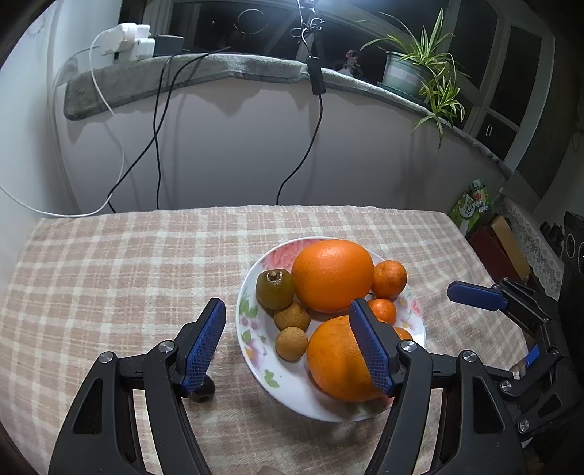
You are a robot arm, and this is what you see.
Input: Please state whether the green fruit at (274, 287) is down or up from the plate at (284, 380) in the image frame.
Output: up
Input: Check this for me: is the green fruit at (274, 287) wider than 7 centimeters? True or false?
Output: false
